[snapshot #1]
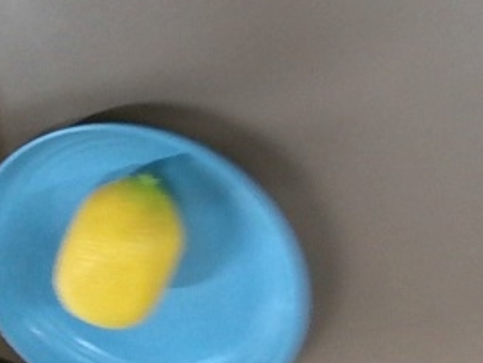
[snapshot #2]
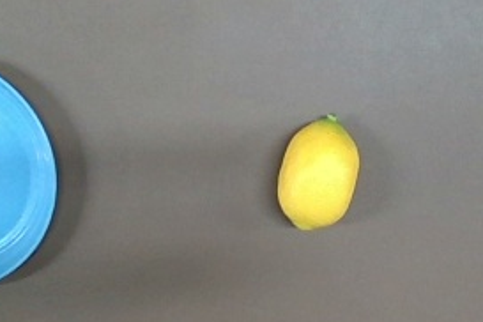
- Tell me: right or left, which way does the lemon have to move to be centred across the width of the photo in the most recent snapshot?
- left
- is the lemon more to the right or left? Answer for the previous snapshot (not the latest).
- left
